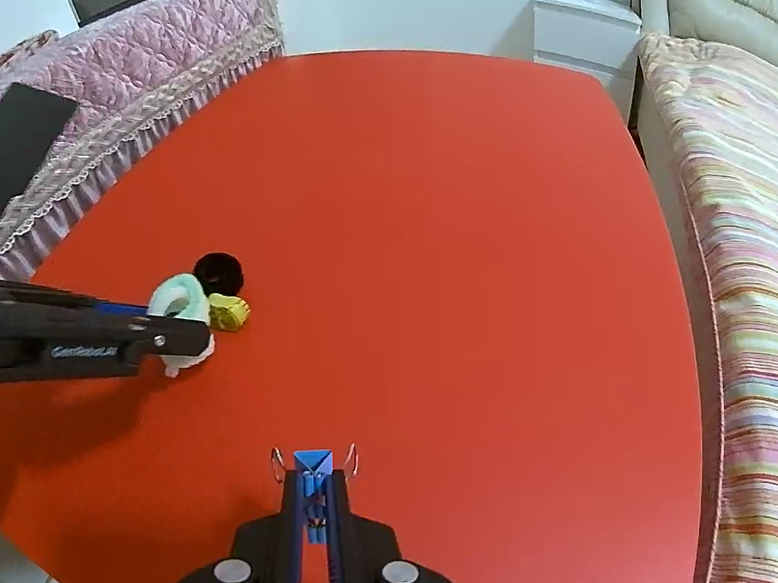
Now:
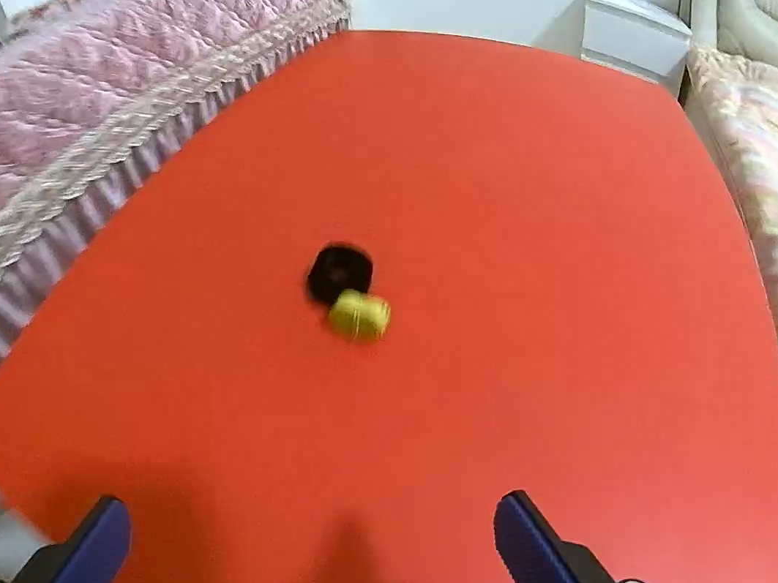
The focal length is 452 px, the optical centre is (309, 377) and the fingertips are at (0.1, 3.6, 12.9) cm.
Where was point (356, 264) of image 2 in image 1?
[227, 271]
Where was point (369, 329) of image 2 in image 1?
[226, 326]
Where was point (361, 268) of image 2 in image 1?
[232, 273]
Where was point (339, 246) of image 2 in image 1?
[214, 256]
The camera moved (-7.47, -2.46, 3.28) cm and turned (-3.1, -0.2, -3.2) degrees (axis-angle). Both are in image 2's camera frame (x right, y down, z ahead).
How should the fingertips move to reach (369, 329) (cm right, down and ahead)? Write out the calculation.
Match in image 1: (226, 326)
Lens distortion: small
Without the rotation = (226, 326) rotated by (3.1, 0.2, 3.2) degrees = (231, 297)
Parallax in x = 231 - 369 = -138 px
Pixels from centre = 231 - 309 = -78 px
Depth = (focal length * move right - pixels from centre * move ahead) / parallax = (452 * (-7.47) - (-78) * 3.28) / (-138) = (-3376.44 - (-255.84)) / (-138) = -3120.6 / (-138) = 22.6 cm
Right of the camera = (x - centre x) * depth / focal length = (369 - 309) * 22.6 / 452 = 3.0 cm
Down from the camera = (y - centre y) * depth / focal length = (329 - 377) * 22.6 / 452 = -2.4 cm
From the fingertips = (right, down, depth) - fingertips = (3.0, -2.4, 22.6) - (0.1, 3.6, 12.9) = (2.9, -6.0, 9.7) cm
Between the fingers? no
